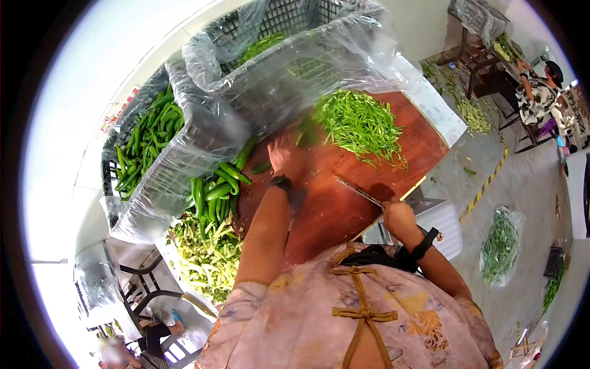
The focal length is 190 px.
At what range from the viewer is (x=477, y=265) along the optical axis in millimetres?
1155

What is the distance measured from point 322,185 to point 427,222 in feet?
1.86

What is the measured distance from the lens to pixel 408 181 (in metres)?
0.52

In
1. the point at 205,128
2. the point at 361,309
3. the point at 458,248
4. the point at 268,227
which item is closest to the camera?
the point at 361,309

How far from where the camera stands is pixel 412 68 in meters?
0.53

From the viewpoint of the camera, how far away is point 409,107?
0.55 meters

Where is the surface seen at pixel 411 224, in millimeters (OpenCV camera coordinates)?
(219, 64, 371)

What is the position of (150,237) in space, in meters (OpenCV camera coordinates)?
(-0.526, 0.136, 0.437)

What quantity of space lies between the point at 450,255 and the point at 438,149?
1.789 ft

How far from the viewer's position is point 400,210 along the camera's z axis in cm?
38.7

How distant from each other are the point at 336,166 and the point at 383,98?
0.970 ft

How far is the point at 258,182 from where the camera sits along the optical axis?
0.54 meters

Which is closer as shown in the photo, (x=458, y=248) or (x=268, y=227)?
(x=268, y=227)

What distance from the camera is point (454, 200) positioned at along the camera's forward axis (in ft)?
3.91

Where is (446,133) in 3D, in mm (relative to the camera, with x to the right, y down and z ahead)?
(478, -219, 521)

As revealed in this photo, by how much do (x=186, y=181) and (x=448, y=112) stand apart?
920 mm

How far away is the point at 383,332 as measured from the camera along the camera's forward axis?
163mm

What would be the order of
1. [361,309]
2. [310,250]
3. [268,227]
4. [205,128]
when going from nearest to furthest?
1. [361,309]
2. [268,227]
3. [205,128]
4. [310,250]

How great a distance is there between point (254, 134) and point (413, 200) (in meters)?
1.14

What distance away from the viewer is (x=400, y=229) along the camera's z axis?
377 millimetres

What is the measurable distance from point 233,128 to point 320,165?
0.877ft

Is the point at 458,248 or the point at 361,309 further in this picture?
the point at 458,248
